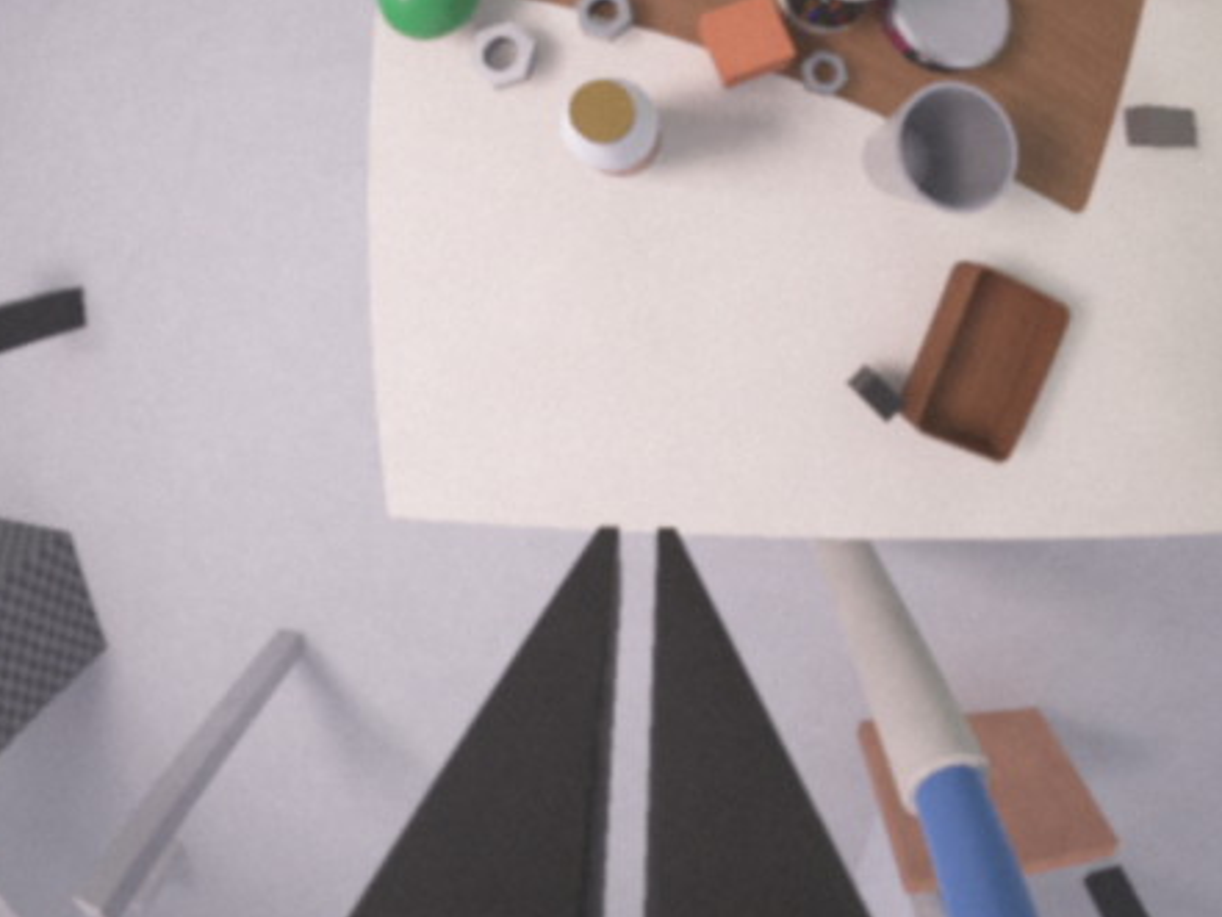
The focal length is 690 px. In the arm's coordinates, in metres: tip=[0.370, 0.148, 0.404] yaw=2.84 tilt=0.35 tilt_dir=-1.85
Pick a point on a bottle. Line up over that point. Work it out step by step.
Bottle: at (608, 123)
Going straight down, the gripper lands at: (668, 283)
Gap right in the image ≈ -0.028 m
Gap up in the image ≈ 0.086 m
Image right, in the arm's axes = (cos(yaw), sin(yaw)) = (cos(2.84), sin(2.84)) = (-0.955, 0.297)
Image up, in the arm's axes = (-sin(yaw), cos(yaw)) = (-0.297, -0.955)
Move = gap right * image right + gap up * image up = -0.028 * (-0.955, 0.297) + 0.086 * (-0.297, -0.955) = (0.001, -0.090) m
Target = tip + move = (0.370, 0.148) + (0.001, -0.090) = (0.371, 0.058) m
Distance to move = sqrt(0.001^2 + (-0.090)^2) = 0.090 m
Lined up before moving (within 0.02 m)? 0.090 >= 0.02, so no
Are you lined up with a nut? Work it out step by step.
Nut: at (832, 65)
Going straight down, the gripper lands at: (668, 283)
Gap right in the image ≈ 0.100 m
Gap up in the image ≈ 0.149 m
Image right, in the arm's axes = (cos(yaw), sin(yaw)) = (cos(2.84), sin(2.84)) = (-0.955, 0.297)
Image up, in the arm's axes = (-sin(yaw), cos(yaw)) = (-0.297, -0.955)
Move = gap right * image right + gap up * image up = 0.100 * (-0.955, 0.297) + 0.149 * (-0.297, -0.955) = (-0.140, -0.113) m
Target = tip + move = (0.370, 0.148) + (-0.140, -0.113) = (0.230, 0.035) m
Distance to move = sqrt((-0.140)^2 + (-0.113)^2) = 0.180 m
Lined up (within 0.02 m)? 0.180 >= 0.02, so no
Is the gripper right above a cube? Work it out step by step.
Cube: at (746, 40)
Going straight down, the gripper lands at: (668, 283)
Gap right in the image ≈ 0.042 m
Gap up in the image ≈ 0.152 m
Image right, in the arm's axes = (cos(yaw), sin(yaw)) = (cos(2.84), sin(2.84)) = (-0.955, 0.297)
Image up, in the arm's axes = (-sin(yaw), cos(yaw)) = (-0.297, -0.955)
Move = gap right * image right + gap up * image up = 0.042 * (-0.955, 0.297) + 0.152 * (-0.297, -0.955) = (-0.085, -0.133) m
Target = tip + move = (0.370, 0.148) + (-0.085, -0.133) = (0.285, 0.015) m
Distance to move = sqrt((-0.085)^2 + (-0.133)^2) = 0.158 m
Lined up (within 0.02 m)? 0.158 >= 0.02, so no
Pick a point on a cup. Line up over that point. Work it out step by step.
Cup: at (943, 150)
Going straight down, the gripper lands at: (668, 283)
Gap right in the image ≈ 0.172 m
Gap up in the image ≈ 0.097 m
Image right, in the arm's axes = (cos(yaw), sin(yaw)) = (cos(2.84), sin(2.84)) = (-0.955, 0.297)
Image up, in the arm's axes = (-sin(yaw), cos(yaw)) = (-0.297, -0.955)
Move = gap right * image right + gap up * image up = 0.172 * (-0.955, 0.297) + 0.097 * (-0.297, -0.955) = (-0.193, -0.042) m
Target = tip + move = (0.370, 0.148) + (-0.193, -0.042) = (0.177, 0.106) m
Distance to move = sqrt((-0.193)^2 + (-0.042)^2) = 0.198 m
Lined up before moving (within 0.02 m)? 0.198 >= 0.02, so no
